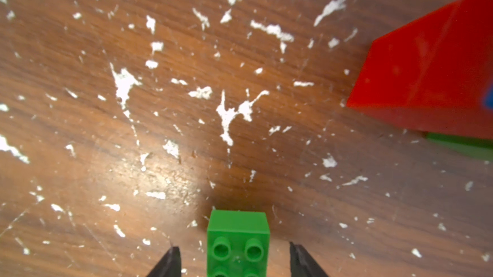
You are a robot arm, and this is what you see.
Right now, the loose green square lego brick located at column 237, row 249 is 0.5 centimeters from the gripper tips.
